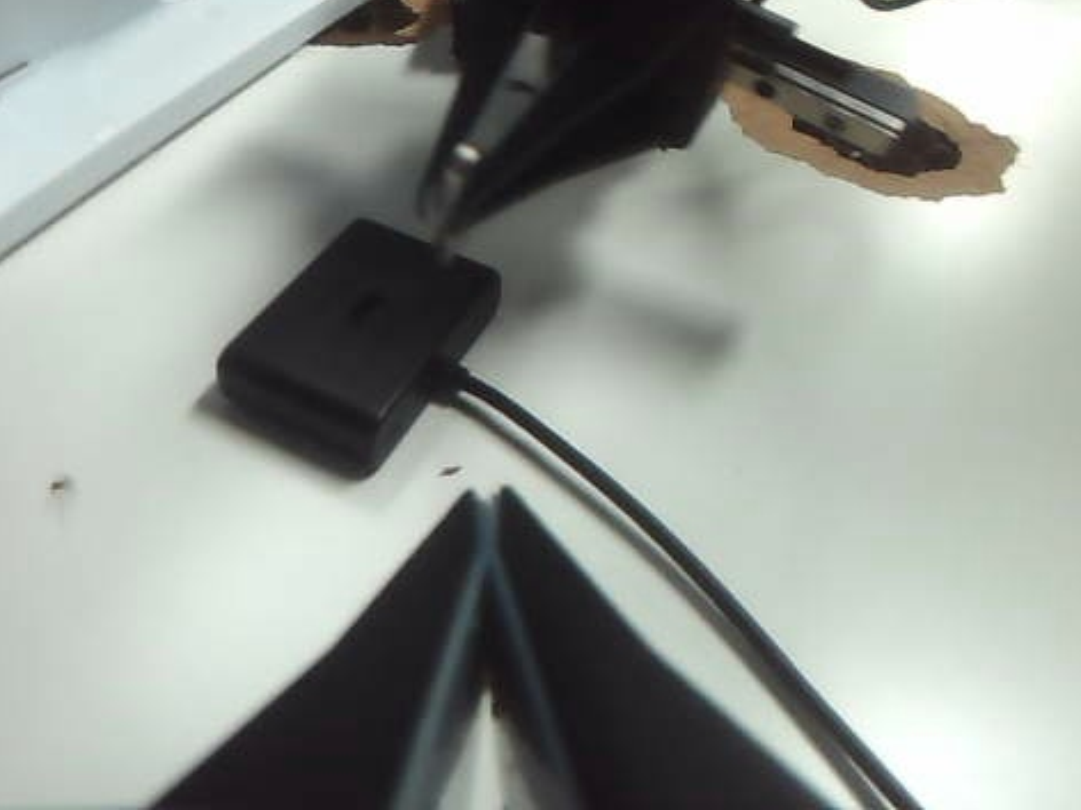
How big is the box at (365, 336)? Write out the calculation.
Physical span ≈ 7.3 cm
Edge pixels: (276, 436), (441, 254)
Span in the image = √((441 − 276)² + (436 − 254)²) = 246 px
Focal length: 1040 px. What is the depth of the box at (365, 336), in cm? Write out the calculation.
Distance = focal length × physical span / span in the image = 1040 × 7.3 / 246 = 30.9 cm
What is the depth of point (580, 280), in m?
0.34
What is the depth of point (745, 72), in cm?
26.8
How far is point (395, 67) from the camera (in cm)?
41.6
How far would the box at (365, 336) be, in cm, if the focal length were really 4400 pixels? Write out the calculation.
Distance = focal length × physical span / span in the image = 4400 × 7.3 / 246 = 130.6 cm
